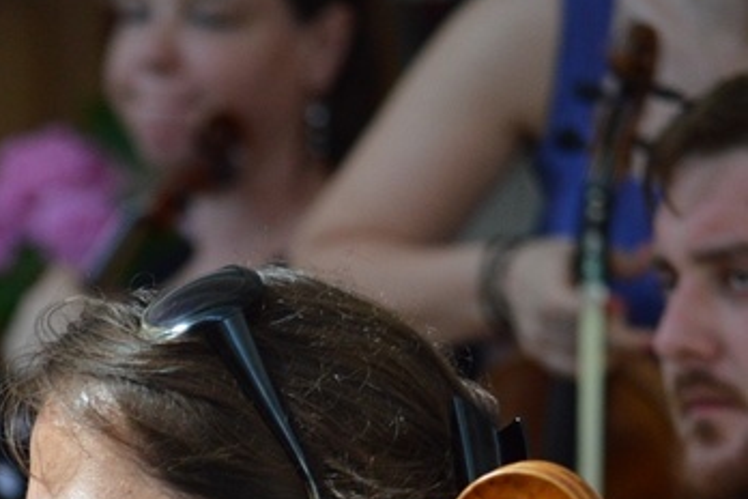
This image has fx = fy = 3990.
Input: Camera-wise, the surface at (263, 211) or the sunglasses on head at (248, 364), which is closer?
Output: The nearer one is the sunglasses on head at (248, 364).
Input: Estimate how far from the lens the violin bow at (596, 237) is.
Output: The depth is 251.7 centimetres.
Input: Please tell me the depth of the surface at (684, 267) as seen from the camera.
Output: The surface at (684, 267) sits about 231.6 centimetres away.
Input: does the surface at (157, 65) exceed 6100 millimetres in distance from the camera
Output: No
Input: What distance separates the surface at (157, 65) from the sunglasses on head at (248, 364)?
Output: Straight line: 136.4 centimetres.
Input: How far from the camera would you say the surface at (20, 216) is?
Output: 352.4 centimetres.
